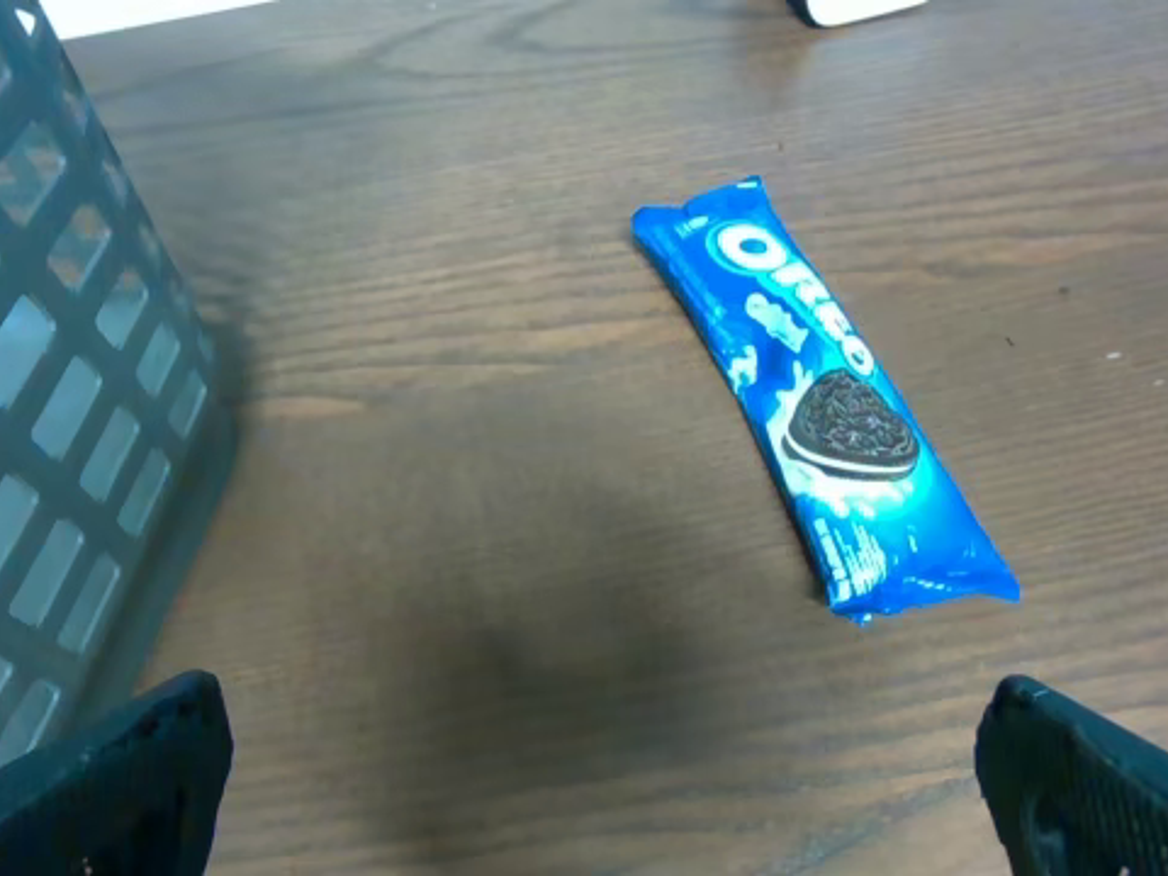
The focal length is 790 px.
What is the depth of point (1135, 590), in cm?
25.3
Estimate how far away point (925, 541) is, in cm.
24.3
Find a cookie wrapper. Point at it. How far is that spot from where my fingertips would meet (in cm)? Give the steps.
Where the fingertips would meet: pixel (588, 719), depth: about 9.5 cm
Cookie wrapper: pixel (896, 543), depth: about 24.2 cm
Ahead = object depth - fingertip depth = 24.2 - 9.5 = 14.7 cm
Right of the fingertips: about 9.3 cm
Down from the fingertips: about -0.2 cm
Distance = sqrt(ahead^2 + right^2 + down^2) = sqrt(14.7^2 + 9.3^2 + (-0.2)^2) = 17.4 cm
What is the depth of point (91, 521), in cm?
21.5
